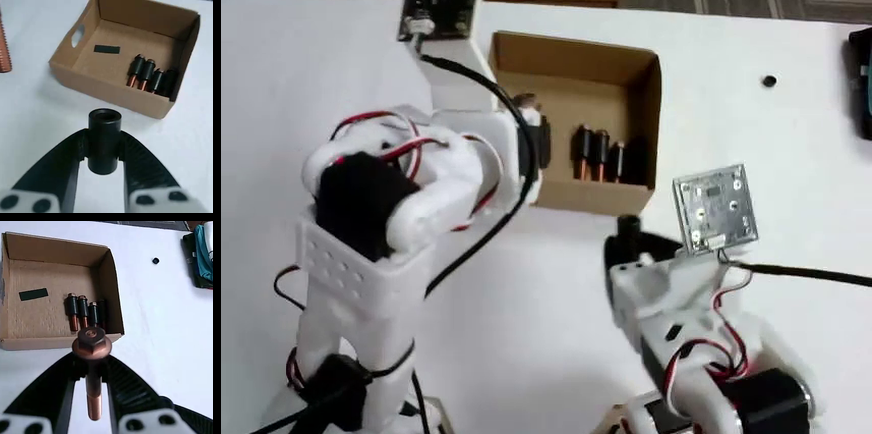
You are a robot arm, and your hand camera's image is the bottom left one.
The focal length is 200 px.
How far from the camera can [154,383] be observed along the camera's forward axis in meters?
0.407

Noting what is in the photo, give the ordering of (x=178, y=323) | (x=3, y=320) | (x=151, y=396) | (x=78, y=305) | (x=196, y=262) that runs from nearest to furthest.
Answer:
(x=151, y=396)
(x=3, y=320)
(x=78, y=305)
(x=178, y=323)
(x=196, y=262)

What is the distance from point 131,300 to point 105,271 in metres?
0.089

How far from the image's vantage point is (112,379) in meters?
0.105

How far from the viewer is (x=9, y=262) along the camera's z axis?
15.45 inches

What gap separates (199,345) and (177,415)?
0.451 m

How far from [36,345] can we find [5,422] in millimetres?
268

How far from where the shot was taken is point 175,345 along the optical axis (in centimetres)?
46.2

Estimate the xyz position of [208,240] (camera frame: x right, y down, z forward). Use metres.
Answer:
(0.273, -0.232, 0.545)

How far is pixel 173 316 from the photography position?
492mm

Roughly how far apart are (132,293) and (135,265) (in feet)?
0.273

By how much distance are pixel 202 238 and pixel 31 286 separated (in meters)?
0.476

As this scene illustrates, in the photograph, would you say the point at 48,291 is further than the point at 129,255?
No

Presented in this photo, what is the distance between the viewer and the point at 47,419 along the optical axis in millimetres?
78

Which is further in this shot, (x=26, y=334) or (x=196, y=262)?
(x=196, y=262)

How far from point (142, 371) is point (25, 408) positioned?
34.8 centimetres

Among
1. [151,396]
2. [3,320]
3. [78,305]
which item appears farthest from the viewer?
[78,305]

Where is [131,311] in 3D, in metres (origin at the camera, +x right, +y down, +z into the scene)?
(0.057, -0.036, 0.456)

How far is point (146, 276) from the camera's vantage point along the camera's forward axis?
1.681ft

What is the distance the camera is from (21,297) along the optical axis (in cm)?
38.0

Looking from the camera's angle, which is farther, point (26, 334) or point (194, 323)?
point (194, 323)

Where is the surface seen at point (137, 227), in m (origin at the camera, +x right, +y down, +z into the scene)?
(0.088, -0.283, 0.572)

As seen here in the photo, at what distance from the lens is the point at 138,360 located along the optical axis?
0.415 meters
